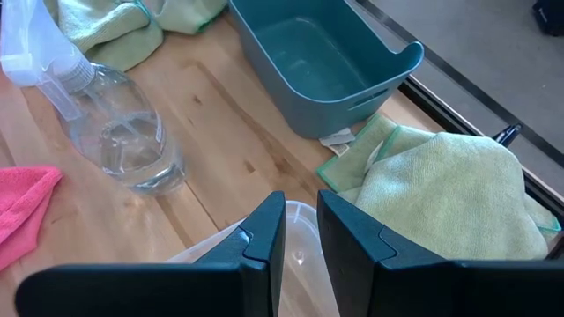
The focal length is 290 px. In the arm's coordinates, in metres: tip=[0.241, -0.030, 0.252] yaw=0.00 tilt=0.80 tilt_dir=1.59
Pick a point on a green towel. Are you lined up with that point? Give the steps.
Green towel: at (435, 183)
Going straight down, the gripper lands at: (294, 266)
Gap right in the image ≈ 0.158 m
Gap up in the image ≈ 0.081 m
Image right, in the arm's axes = (cos(yaw), sin(yaw)) = (cos(0.00), sin(0.00)) = (1.000, 0.000)
Image up, in the arm's axes = (-sin(yaw), cos(yaw)) = (0.000, 1.000)
Move = gap right · image right + gap up · image up = 0.158 · (1.000, 0.000) + 0.081 · (0.000, 1.000) = (0.158, 0.081) m
Goal = tip + move = (0.241, -0.030) + (0.158, 0.081) = (0.399, 0.051) m
Distance to move = √(0.158² + 0.081²) = 0.178 m
Lined up (within 0.02 m)? 0.178 ≥ 0.02, so no
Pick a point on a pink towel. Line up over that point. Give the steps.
Pink towel: at (28, 183)
Going straight down, the gripper lands at: (294, 266)
Gap right in the image ≈ -0.346 m
Gap up in the image ≈ 0.098 m
Image right, in the arm's axes = (cos(yaw), sin(yaw)) = (cos(0.00), sin(0.00)) = (1.000, 0.000)
Image up, in the arm's axes = (-sin(yaw), cos(yaw)) = (0.000, 1.000)
Move = gap right · image right + gap up · image up = -0.346 · (1.000, 0.000) + 0.098 · (0.000, 1.000) = (-0.346, 0.098) m
Goal = tip + move = (0.241, -0.030) + (-0.346, 0.098) = (-0.105, 0.068) m
Distance to move = √((-0.346)² + 0.098²) = 0.360 m
Lined up before the move (within 0.02 m)? 0.360 ≥ 0.02, so no
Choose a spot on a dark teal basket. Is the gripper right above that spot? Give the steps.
Dark teal basket: at (330, 70)
Going straight down, the gripper lands at: (294, 266)
Gap right in the image ≈ 0.065 m
Gap up in the image ≈ 0.307 m
Image right, in the arm's axes = (cos(yaw), sin(yaw)) = (cos(0.00), sin(0.00)) = (1.000, 0.000)
Image up, in the arm's axes = (-sin(yaw), cos(yaw)) = (0.000, 1.000)
Move = gap right · image right + gap up · image up = 0.065 · (1.000, 0.000) + 0.307 · (0.000, 1.000) = (0.065, 0.307) m
Goal = tip + move = (0.241, -0.030) + (0.065, 0.307) = (0.306, 0.277) m
Distance to move = √(0.065² + 0.307²) = 0.314 m
Lined up (within 0.02 m)? 0.314 ≥ 0.02, so no
